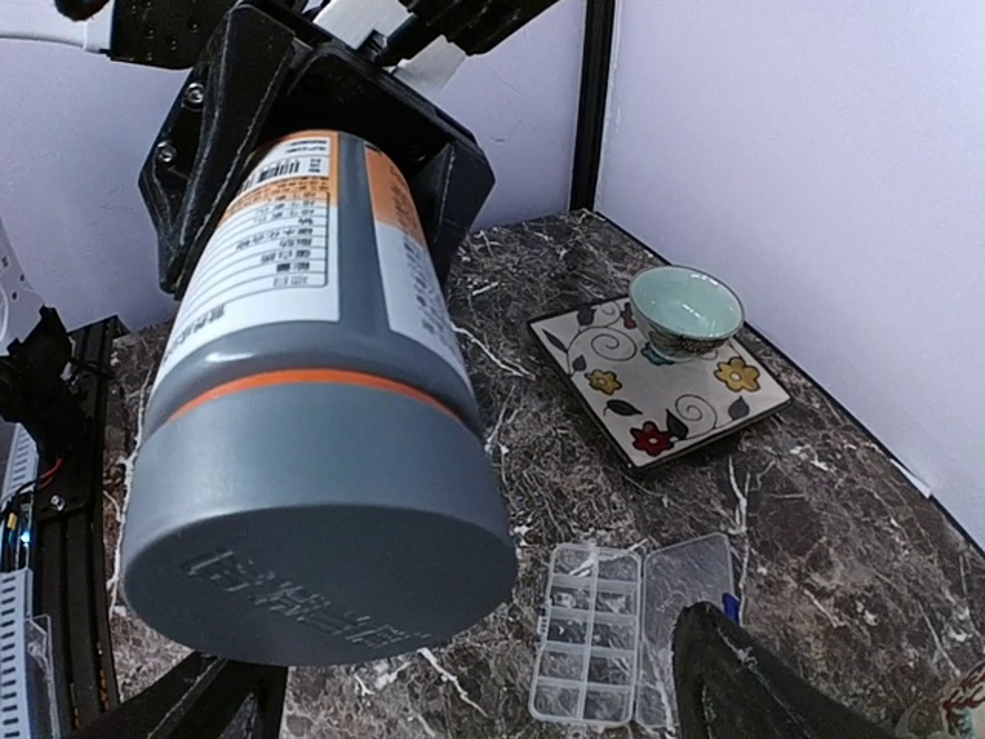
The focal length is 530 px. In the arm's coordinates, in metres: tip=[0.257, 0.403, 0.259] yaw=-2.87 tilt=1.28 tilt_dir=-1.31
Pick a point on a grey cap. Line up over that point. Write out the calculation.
Grey cap: pixel (314, 516)
Going straight down, the gripper lands at: (480, 638)
Error right in the image ≈ -0.017 m
Error up in the image ≈ -0.010 m (measured parallel to the ground, though from here the point appears above the landing spot)
Image right, in the arm's axes = (cos(yaw), sin(yaw)) = (cos(-2.87), sin(-2.87)) = (-0.963, -0.268)
Image up, in the arm's axes = (-sin(yaw), cos(yaw)) = (0.268, -0.963)
Move = error right × image right + error up × image up = -0.017 × (-0.963, -0.268) + (-0.010) × (0.268, -0.963) = (0.014, 0.014) m
New position = tip + move = (0.257, 0.403) + (0.014, 0.014) = (0.271, 0.417) m
Length of the move = √(0.014² + 0.014²) = 0.01980 m
Lined up before the move (within 0.02 m)? 0.01980 < 0.02, so yes
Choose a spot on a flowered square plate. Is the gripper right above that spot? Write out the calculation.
Flowered square plate: pixel (616, 385)
Going straight down, the gripper lands at: (480, 638)
Error right in the image ≈ 0.134 m
Error up in the image ≈ 0.318 m
Image right, in the arm's axes = (cos(yaw), sin(yaw)) = (cos(-2.87), sin(-2.87)) = (-0.963, -0.268)
Image up, in the arm's axes = (-sin(yaw), cos(yaw)) = (0.268, -0.963)
Move = error right × image right + error up × image up = 0.134 × (-0.963, -0.268) + 0.318 × (0.268, -0.963) = (-0.044, -0.342) m
New position = tip + move = (0.257, 0.403) + (-0.044, -0.342) = (0.213, 0.061) m
Length of the move = √((-0.044)² + (-0.342)²) = 0.345 m
Lined up (within 0.02 m)? 0.345 ≥ 0.02, so no
